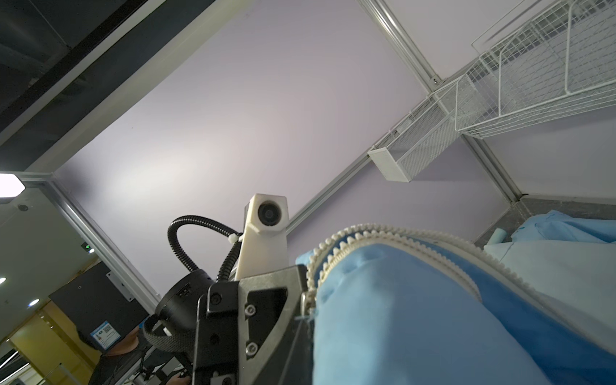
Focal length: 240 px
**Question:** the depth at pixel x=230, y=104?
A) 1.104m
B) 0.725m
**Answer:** B) 0.725m

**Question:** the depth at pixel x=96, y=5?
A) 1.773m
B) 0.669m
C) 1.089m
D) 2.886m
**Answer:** A) 1.773m

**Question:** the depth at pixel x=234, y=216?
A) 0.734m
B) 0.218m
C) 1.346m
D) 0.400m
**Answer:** A) 0.734m

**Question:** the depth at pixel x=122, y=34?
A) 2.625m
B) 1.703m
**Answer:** B) 1.703m

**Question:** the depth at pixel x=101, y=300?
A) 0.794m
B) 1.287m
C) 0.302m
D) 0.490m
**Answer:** A) 0.794m

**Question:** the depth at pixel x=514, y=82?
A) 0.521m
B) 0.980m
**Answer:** A) 0.521m

